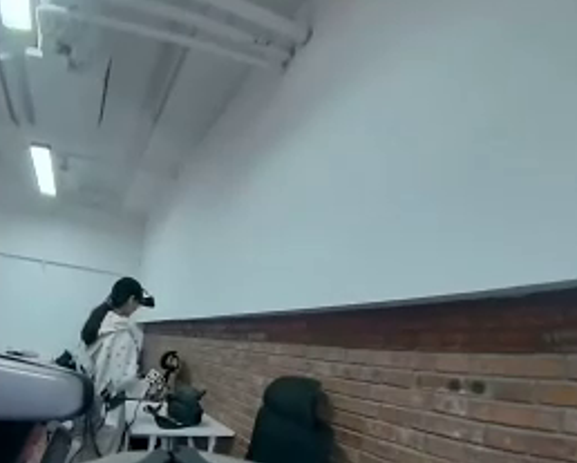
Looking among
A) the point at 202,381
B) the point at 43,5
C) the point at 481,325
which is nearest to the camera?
the point at 481,325

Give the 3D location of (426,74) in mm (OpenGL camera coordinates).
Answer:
(403, 442, -959)

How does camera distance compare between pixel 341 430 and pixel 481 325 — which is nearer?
pixel 481 325

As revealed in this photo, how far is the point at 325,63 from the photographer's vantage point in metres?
1.35

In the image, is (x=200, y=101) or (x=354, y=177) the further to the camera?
(x=200, y=101)

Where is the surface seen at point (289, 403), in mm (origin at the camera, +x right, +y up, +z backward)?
(31, -669, -1236)

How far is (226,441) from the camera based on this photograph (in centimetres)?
170.6

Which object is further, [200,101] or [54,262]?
[54,262]

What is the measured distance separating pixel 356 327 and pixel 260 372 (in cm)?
67.1

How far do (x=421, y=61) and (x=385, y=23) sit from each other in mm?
240

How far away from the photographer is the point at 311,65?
142.7cm

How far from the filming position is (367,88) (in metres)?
1.15

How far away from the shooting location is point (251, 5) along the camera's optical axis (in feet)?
5.39

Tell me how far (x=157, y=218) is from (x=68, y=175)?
5.039 feet

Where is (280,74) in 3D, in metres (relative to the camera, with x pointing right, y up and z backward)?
(-0.012, 0.758, -1.625)

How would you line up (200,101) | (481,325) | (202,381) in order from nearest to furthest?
(481,325) < (202,381) < (200,101)

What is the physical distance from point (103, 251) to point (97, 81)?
9.010 ft

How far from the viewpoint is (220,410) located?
6.158 ft

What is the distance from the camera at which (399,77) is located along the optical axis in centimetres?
104.2

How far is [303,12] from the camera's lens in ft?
5.00

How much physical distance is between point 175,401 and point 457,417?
1525mm

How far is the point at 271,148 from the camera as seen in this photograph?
1622mm

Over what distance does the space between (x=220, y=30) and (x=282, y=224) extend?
116.7 cm
